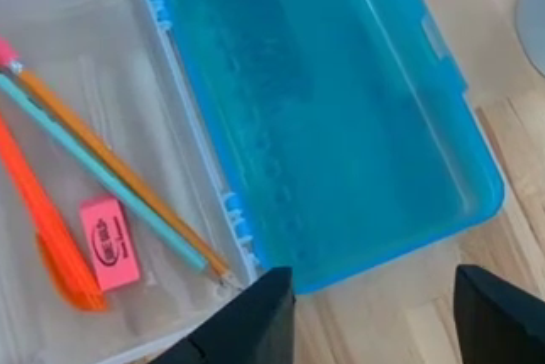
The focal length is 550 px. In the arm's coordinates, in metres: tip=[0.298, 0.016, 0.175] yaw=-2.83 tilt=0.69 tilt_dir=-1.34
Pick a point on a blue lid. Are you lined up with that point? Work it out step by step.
Blue lid: at (320, 93)
Going straight down, the gripper lands at: (327, 344)
Error right in the picture: about -0.005 m
Error up in the picture: about 0.142 m
Picture right, in the arm's axes = (cos(yaw), sin(yaw)) = (cos(-2.83), sin(-2.83)) = (-0.952, -0.307)
Picture up, in the arm's axes = (-sin(yaw), cos(yaw)) = (0.307, -0.952)
Move = error right * picture right + error up * picture up = -0.005 * (-0.952, -0.307) + 0.142 * (0.307, -0.952) = (0.048, -0.134) m
Target = tip + move = (0.298, 0.016) + (0.048, -0.134) = (0.346, -0.118) m
Length of the move = sqrt(0.048^2 + (-0.134)^2) = 0.142 m
Lined up (within 0.02 m)? 0.142 >= 0.02, so no
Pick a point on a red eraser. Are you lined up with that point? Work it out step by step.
Red eraser: at (110, 248)
Going straight down, the gripper lands at: (327, 344)
Error right in the picture: about -0.111 m
Error up in the picture: about 0.045 m
Picture right, in the arm's axes = (cos(yaw), sin(yaw)) = (cos(-2.83), sin(-2.83)) = (-0.952, -0.307)
Picture up, in the arm's axes = (-sin(yaw), cos(yaw)) = (0.307, -0.952)
Move = error right * picture right + error up * picture up = -0.111 * (-0.952, -0.307) + 0.045 * (0.307, -0.952) = (0.119, -0.009) m
Target = tip + move = (0.298, 0.016) + (0.119, -0.009) = (0.417, 0.007) m
Length of the move = sqrt(0.119^2 + (-0.009)^2) = 0.119 m
Lined up (within 0.02 m)? 0.119 >= 0.02, so no
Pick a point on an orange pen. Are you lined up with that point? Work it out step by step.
Orange pen: at (46, 210)
Going straight down, the gripper lands at: (327, 344)
Error right in the picture: about -0.145 m
Error up in the picture: about 0.064 m
Picture right, in the arm's axes = (cos(yaw), sin(yaw)) = (cos(-2.83), sin(-2.83)) = (-0.952, -0.307)
Picture up, in the arm's axes = (-sin(yaw), cos(yaw)) = (0.307, -0.952)
Move = error right * picture right + error up * picture up = -0.145 * (-0.952, -0.307) + 0.064 * (0.307, -0.952) = (0.158, -0.016) m
Target = tip + move = (0.298, 0.016) + (0.158, -0.016) = (0.456, 0.000) m
Length of the move = sqrt(0.158^2 + (-0.016)^2) = 0.159 m
Lined up (within 0.02 m)? 0.159 >= 0.02, so no
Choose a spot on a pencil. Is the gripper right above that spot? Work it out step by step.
Pencil: at (100, 168)
Going straight down, the gripper lands at: (327, 344)
Error right in the picture: about -0.121 m
Error up in the picture: about 0.087 m
Picture right, in the arm's axes = (cos(yaw), sin(yaw)) = (cos(-2.83), sin(-2.83)) = (-0.952, -0.307)
Picture up, in the arm's axes = (-sin(yaw), cos(yaw)) = (0.307, -0.952)
Move = error right * picture right + error up * picture up = -0.121 * (-0.952, -0.307) + 0.087 * (0.307, -0.952) = (0.142, -0.046) m
Target = tip + move = (0.298, 0.016) + (0.142, -0.046) = (0.440, -0.030) m
Length of the move = sqrt(0.142^2 + (-0.046)^2) = 0.149 m
Lined up (within 0.02 m)? 0.149 >= 0.02, so no
